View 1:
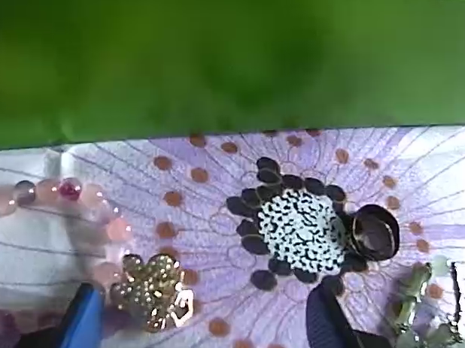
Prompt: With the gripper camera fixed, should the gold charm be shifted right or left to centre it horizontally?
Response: Right.

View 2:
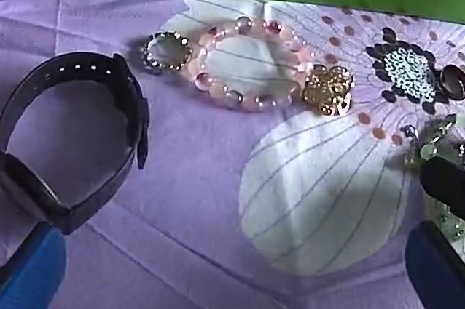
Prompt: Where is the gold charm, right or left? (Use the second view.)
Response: Right.

